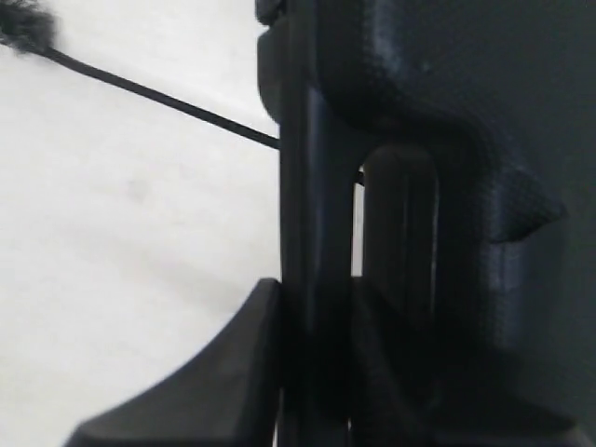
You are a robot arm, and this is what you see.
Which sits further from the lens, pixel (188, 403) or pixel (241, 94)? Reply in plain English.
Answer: Out of pixel (241, 94) and pixel (188, 403), the one further from the camera is pixel (241, 94).
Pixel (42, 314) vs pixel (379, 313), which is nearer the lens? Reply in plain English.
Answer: Pixel (42, 314) and pixel (379, 313) differ in depth, and the closer of them is pixel (379, 313).
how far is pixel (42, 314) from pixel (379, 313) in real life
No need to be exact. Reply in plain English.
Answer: Measured in 3D, the distance from pixel (379, 313) to pixel (42, 314) is 30 centimetres.
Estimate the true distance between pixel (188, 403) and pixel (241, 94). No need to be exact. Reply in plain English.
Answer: distance from pixel (188, 403) to pixel (241, 94) is roughly 24 centimetres
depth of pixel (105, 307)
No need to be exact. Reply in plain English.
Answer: Looking through the camera, pixel (105, 307) is about 31 centimetres away.
